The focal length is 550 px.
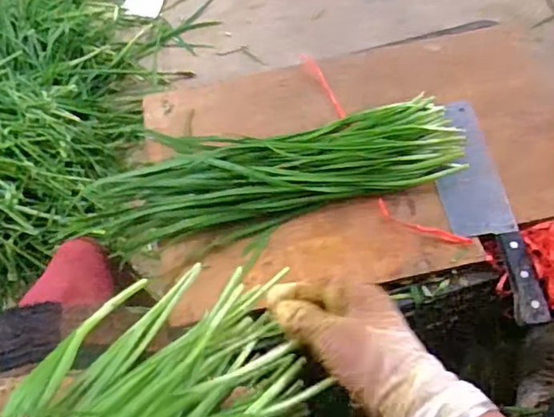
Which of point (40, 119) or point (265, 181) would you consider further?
point (40, 119)

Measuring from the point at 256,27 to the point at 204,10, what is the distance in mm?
124

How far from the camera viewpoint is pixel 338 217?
604mm

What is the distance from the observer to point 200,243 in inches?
23.54

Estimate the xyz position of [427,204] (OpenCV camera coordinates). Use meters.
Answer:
(0.166, -0.004, 0.613)

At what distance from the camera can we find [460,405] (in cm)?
32.0

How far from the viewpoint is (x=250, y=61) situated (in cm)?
110.5

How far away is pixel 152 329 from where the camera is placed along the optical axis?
0.395m

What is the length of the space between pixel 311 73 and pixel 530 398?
0.500 meters

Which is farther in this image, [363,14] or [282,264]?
[363,14]

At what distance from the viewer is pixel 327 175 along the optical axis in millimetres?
601

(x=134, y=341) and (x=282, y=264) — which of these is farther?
(x=282, y=264)

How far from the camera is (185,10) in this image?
116.1 centimetres

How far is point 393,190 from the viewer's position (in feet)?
2.030

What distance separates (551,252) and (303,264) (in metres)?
0.254

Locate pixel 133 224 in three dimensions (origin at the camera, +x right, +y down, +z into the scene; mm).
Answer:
(-161, 18, 620)

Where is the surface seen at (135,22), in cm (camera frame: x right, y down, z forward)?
(-29.0, -38.0, 113.7)

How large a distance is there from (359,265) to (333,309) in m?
0.187

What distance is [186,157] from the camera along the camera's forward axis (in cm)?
62.3

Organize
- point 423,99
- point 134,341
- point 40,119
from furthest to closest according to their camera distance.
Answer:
1. point 40,119
2. point 423,99
3. point 134,341

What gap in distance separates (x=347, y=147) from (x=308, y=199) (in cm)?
7.0

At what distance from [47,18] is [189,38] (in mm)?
268

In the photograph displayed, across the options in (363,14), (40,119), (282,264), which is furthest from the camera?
(363,14)
